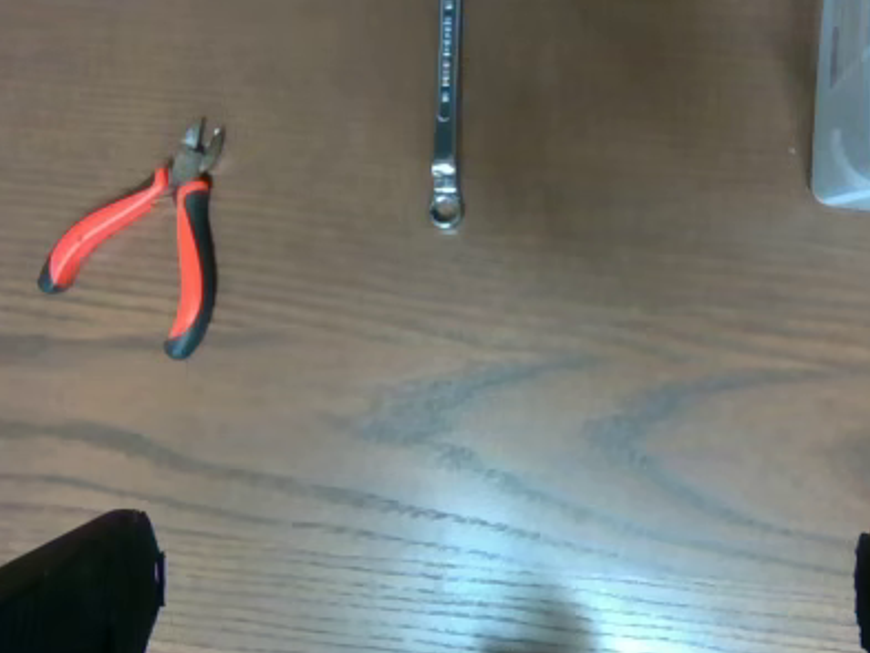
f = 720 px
- the silver wrench camera distance (inches): 13
- the pliers camera distance (inches): 13
- required lateral move for the pliers: left
- the silver wrench left/right of gripper: left
